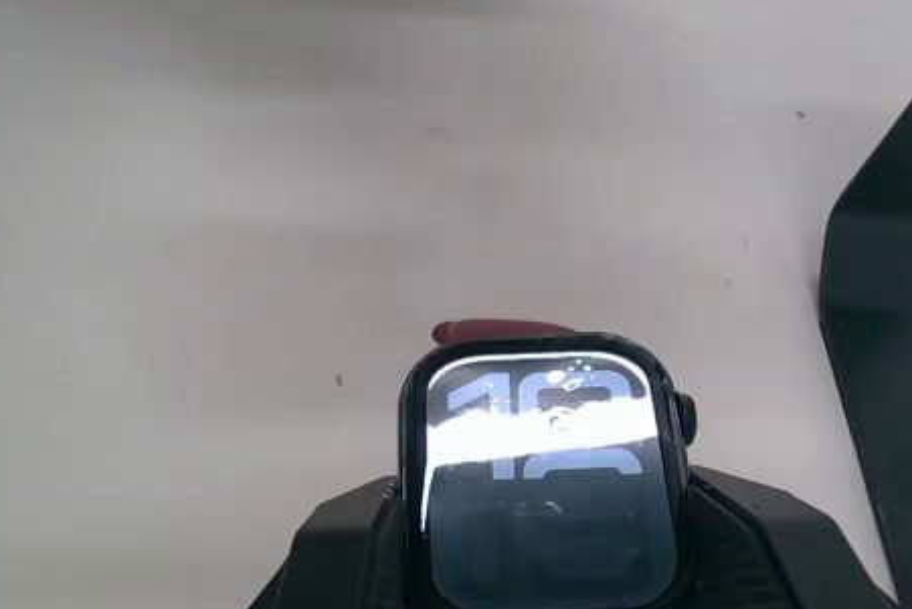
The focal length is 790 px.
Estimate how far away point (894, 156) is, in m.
0.218
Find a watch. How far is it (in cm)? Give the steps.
Location: (544, 470)
Endpoints: (403, 494), (682, 494)
Size in the image = 682 − 403 = 279 px
Actual size ≈ 3.3 cm
Depth = focal length × actual size / size in the image = 790 × 3.3 / 279 = 9.3 cm
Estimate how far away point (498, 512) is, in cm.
9.2
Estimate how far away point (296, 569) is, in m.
0.072
